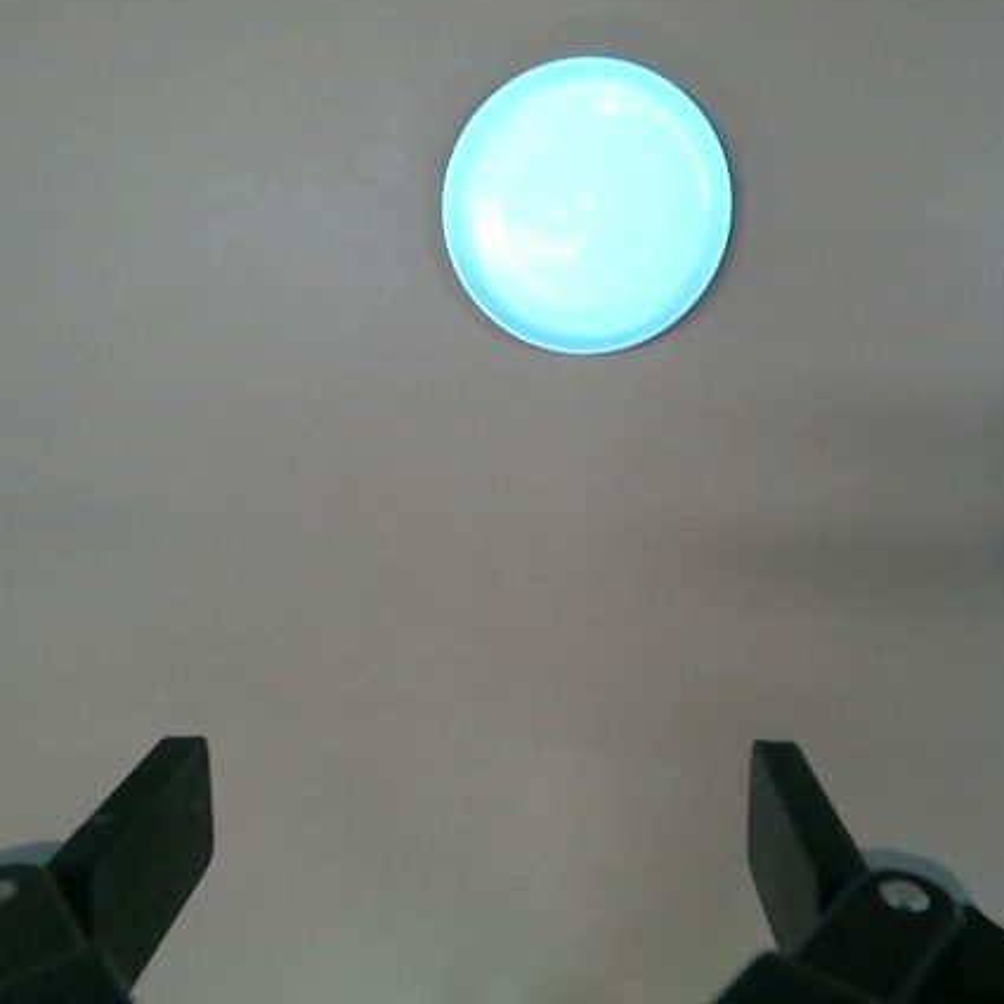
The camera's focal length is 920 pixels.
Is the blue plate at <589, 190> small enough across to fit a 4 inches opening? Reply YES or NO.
NO.
